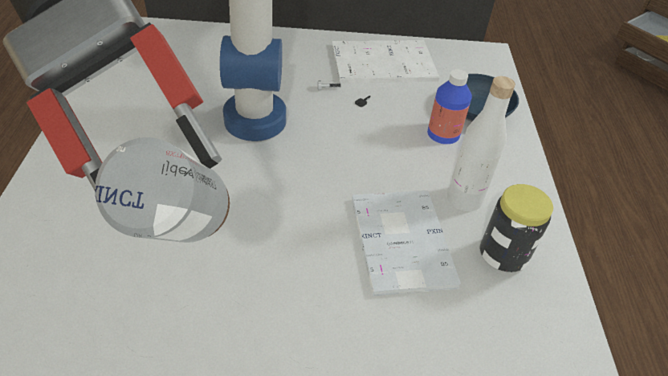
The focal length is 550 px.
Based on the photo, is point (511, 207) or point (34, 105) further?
point (511, 207)

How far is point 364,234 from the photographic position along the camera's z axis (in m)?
0.837

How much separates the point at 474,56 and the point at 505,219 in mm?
585

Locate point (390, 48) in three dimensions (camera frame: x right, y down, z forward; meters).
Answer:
(0.124, -0.305, 1.209)

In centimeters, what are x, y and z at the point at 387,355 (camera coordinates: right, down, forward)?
(6.9, 21.7, 71.3)

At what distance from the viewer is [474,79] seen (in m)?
1.113

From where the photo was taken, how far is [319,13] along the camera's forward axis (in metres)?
1.487

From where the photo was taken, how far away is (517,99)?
3.473 feet

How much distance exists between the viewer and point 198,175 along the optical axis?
15.99 inches

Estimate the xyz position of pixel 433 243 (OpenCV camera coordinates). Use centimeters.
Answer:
(15.1, 8.4, 83.3)

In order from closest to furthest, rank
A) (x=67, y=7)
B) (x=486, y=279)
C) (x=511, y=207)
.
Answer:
(x=67, y=7) → (x=511, y=207) → (x=486, y=279)

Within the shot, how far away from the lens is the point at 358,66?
1.154 m

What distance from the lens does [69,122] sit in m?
0.449

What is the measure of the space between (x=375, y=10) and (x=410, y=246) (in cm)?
85.7

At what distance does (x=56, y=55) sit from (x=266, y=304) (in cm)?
43.2

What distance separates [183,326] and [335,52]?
0.691 m

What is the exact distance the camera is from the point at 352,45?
1.209 metres

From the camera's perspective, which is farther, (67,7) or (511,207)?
(511,207)

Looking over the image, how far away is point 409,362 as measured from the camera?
0.708m

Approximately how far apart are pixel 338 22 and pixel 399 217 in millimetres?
814

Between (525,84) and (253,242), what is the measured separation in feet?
6.286

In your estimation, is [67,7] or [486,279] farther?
[486,279]

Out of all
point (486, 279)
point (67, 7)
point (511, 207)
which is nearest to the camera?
point (67, 7)
